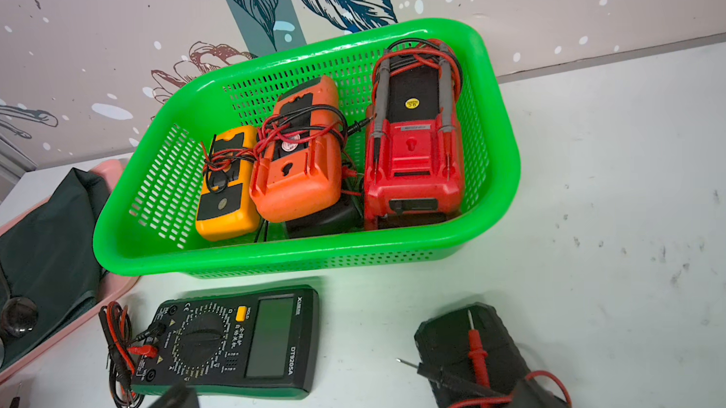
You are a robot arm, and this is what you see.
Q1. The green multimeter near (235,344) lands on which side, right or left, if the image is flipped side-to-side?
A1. Right

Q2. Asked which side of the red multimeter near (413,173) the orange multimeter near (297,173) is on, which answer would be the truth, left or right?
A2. Left

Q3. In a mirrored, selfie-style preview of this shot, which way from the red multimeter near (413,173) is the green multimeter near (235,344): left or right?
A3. Right

